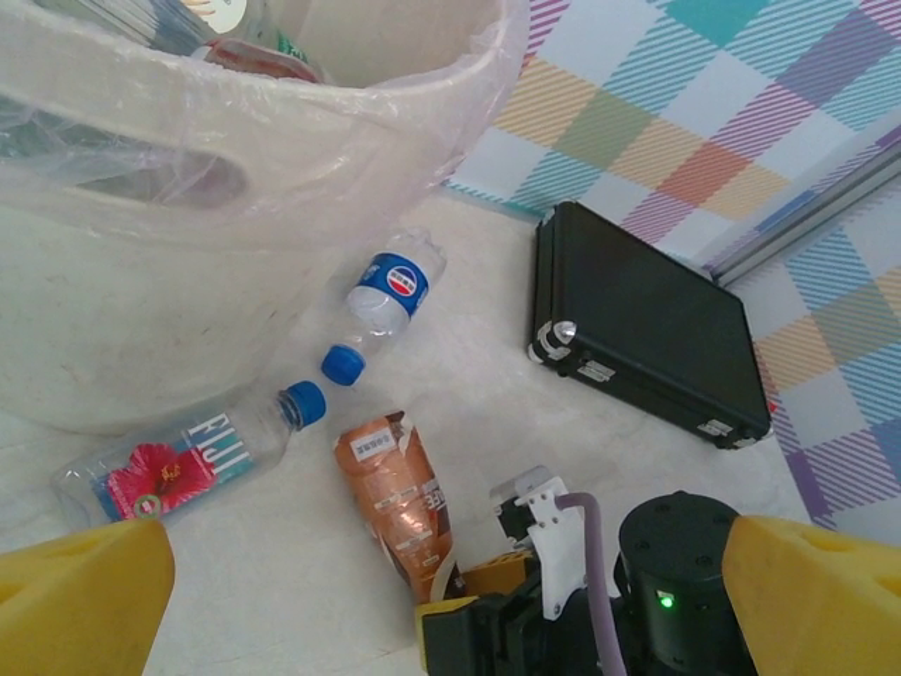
If the right half of the photo were blacked out, could you still see the bottle located at (161, 468)?
A. yes
B. no
Answer: A
Reading the picture as a north-up map, is the bottle located at (161, 468) further south than the blue label located at (392, 273)?
A. no
B. yes
Answer: B
To centre the bin located at (186, 197) in view, should the wrist camera pan right or left?
A. left
B. right
Answer: A
If the two were slid sideways, each keeping its distance from the camera, until they overlapped in the picture, which of the blue label located at (392, 273) or the bottle located at (161, 468) would be partly hidden?
A. the blue label
B. the bottle
Answer: A
Rotate the picture so its right edge becomes the top. Is the blue label located at (392, 273) now above or below the bottle located at (161, 468)?
A. below
B. above
Answer: B
Is the claim 'the bin located at (186, 197) is not on the right side of the photo' correct?
A. no
B. yes
Answer: B
